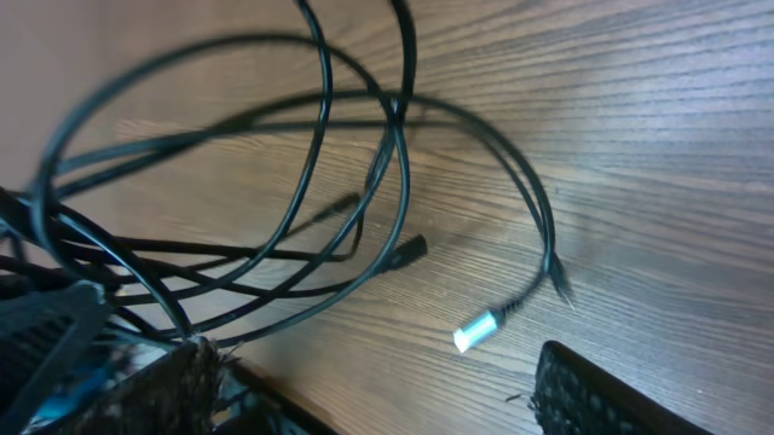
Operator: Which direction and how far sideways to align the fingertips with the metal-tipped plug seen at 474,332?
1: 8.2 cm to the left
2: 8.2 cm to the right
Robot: 2
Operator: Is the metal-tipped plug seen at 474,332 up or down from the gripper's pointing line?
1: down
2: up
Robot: 1
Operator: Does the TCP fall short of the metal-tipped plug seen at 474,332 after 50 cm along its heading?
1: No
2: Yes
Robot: 1
